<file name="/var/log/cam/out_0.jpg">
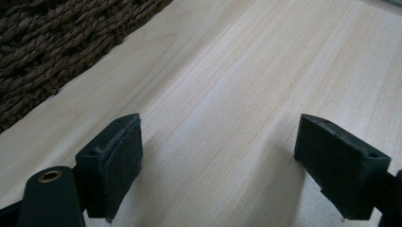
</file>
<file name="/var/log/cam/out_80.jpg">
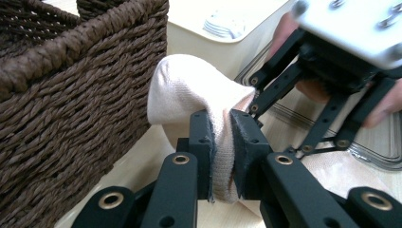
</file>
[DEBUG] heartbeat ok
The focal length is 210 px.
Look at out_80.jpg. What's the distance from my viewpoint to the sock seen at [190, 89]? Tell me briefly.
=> Its depth is about 10.3 cm.
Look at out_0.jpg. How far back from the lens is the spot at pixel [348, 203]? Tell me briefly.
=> 6.7 cm.
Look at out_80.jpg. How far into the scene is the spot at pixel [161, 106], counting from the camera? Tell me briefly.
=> It's roughly 12.6 cm from the lens.
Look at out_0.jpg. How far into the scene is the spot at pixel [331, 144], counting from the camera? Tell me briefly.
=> About 7.3 cm from the camera.
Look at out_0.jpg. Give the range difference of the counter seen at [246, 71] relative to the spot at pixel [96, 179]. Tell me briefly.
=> Around 7.0 cm deeper.
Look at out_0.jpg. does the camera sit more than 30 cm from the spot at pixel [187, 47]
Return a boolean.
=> false
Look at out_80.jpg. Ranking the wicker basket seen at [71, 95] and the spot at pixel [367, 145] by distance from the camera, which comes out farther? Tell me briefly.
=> Farther: the spot at pixel [367, 145]
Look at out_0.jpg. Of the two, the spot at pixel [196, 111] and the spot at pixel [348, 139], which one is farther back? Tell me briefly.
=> the spot at pixel [196, 111]
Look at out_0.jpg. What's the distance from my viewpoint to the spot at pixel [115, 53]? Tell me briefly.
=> 13.5 cm or so.
